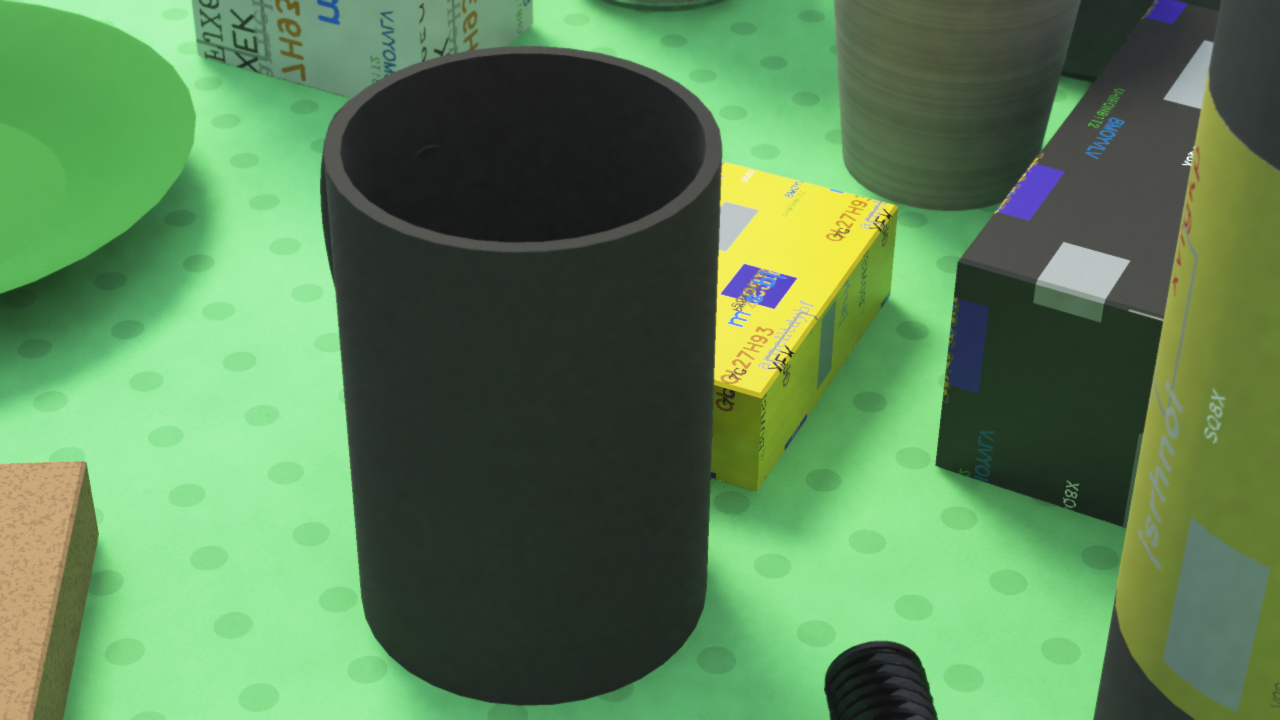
camera to the mug at pixel (527, 364) distance pls
I need it in cm. Format: JSON
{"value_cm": 41.0}
camera to the spot at (335, 425) distance pls
I need it in cm. Format: JSON
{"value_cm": 53.3}
camera to the spot at (341, 176) distance pls
I need it in cm. Format: JSON
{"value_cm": 41.5}
camera to the spot at (1117, 539) distance pls
I need it in cm. Format: JSON
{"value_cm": 50.3}
camera to the spot at (1184, 658) distance pls
I need it in cm. Format: JSON
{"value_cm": 39.9}
camera to the spot at (488, 314) distance pls
I need it in cm. Format: JSON
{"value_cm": 40.4}
From this vantage point, how far off is the spot at (1193, 467)? I need it in cm. Format: JSON
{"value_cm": 38.1}
